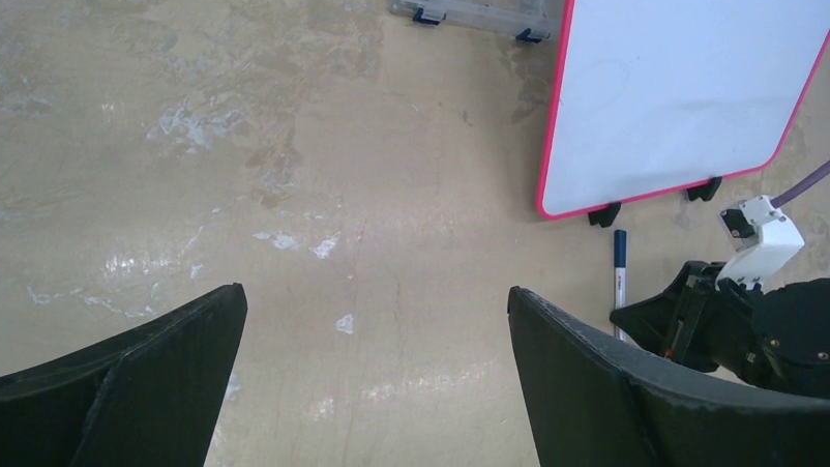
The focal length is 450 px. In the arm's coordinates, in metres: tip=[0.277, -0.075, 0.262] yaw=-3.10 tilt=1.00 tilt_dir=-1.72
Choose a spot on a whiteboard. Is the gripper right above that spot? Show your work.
Whiteboard: at (691, 45)
Going straight down, the gripper lands at: (301, 286)
Error right in the image ≈ 0.327 m
Error up in the image ≈ 0.218 m
Image right, in the arm's axes = (cos(yaw), sin(yaw)) = (cos(-3.10), sin(-3.10)) = (-0.999, -0.042)
Image up, in the arm's axes = (-sin(yaw), cos(yaw)) = (0.042, -0.999)
Move = error right × image right + error up × image up = 0.327 × (-0.999, -0.042) + 0.218 × (0.042, -0.999) = (-0.318, -0.232) m
Goal = tip + move = (0.277, -0.075) + (-0.318, -0.232) = (-0.041, -0.307) m
Distance to move = √((-0.318)² + (-0.232)²) = 0.394 m
Lined up (within 0.02 m)? 0.394 ≥ 0.02, so no
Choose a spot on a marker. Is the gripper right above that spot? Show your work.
Marker: at (618, 233)
Going straight down, the gripper lands at: (301, 286)
Error right in the image ≈ 0.343 m
Error up in the image ≈ 0.058 m
Image right, in the arm's axes = (cos(yaw), sin(yaw)) = (cos(-3.10), sin(-3.10)) = (-0.999, -0.042)
Image up, in the arm's axes = (-sin(yaw), cos(yaw)) = (0.042, -0.999)
Move = error right × image right + error up × image up = 0.343 × (-0.999, -0.042) + 0.058 × (0.042, -0.999) = (-0.340, -0.072) m
Goal = tip + move = (0.277, -0.075) + (-0.340, -0.072) = (-0.063, -0.147) m
Distance to move = √((-0.340)² + (-0.072)²) = 0.348 m
Lined up (within 0.02 m)? 0.348 ≥ 0.02, so no
